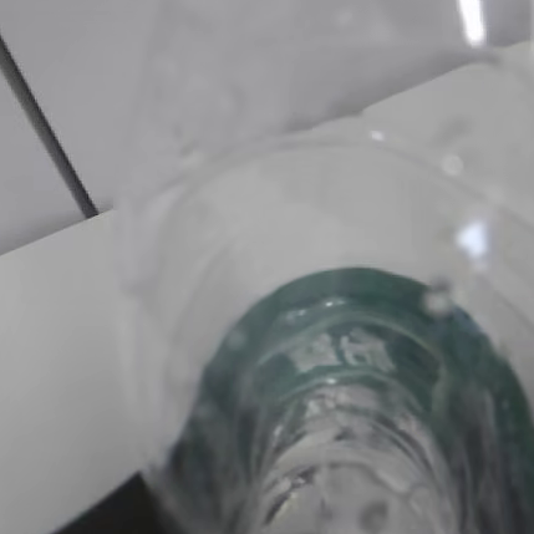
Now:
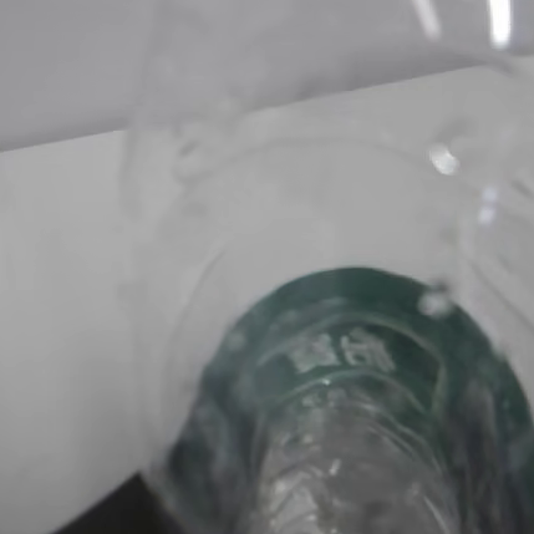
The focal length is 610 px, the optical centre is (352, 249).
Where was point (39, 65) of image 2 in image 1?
[121, 162]
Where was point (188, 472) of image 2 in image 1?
on the gripper
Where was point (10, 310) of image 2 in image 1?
[134, 348]
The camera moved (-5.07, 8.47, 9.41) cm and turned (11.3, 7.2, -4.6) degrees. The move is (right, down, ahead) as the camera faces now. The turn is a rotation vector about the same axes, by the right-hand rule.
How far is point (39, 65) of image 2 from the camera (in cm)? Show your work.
Same point in image 1: (121, 162)
Lens distortion: small
Corrected for the turn = (121, 162) rotated by (-11.3, -7.2, 4.6) degrees = (35, 259)
Shift in y = 259 − 65 = 194 px
Pixels from centre = 259 − 249 = 10 px
Depth = (focal length × move down − pixels from centre × move ahead) / shift = (610 × 8.47 − 10 × 9.41) / 194 = (5166.7 − 94.1) / 194 = 5072.6 / 194 = 26.1 cm
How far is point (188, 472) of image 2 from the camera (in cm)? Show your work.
Same point in image 1: it moves with the camera, so can't triangulate
Depth by eye ≈ 8.4 cm
